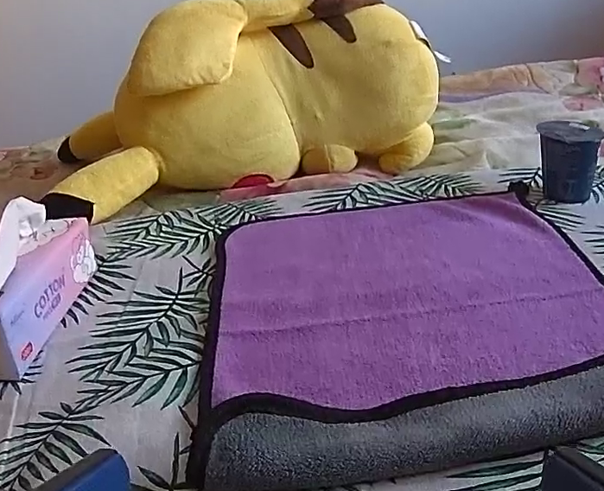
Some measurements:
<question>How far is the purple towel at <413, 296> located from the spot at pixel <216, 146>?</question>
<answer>33.2 cm</answer>
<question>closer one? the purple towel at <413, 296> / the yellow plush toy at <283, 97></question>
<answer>the purple towel</answer>
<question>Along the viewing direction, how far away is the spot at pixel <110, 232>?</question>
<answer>60.9 cm</answer>
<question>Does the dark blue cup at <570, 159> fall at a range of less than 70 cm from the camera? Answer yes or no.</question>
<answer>yes</answer>
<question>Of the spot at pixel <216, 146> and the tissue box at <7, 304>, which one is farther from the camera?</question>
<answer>the spot at pixel <216, 146></answer>
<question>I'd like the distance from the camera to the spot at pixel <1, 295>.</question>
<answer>39.4 cm</answer>
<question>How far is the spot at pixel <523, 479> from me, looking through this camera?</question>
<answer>28.2 cm</answer>
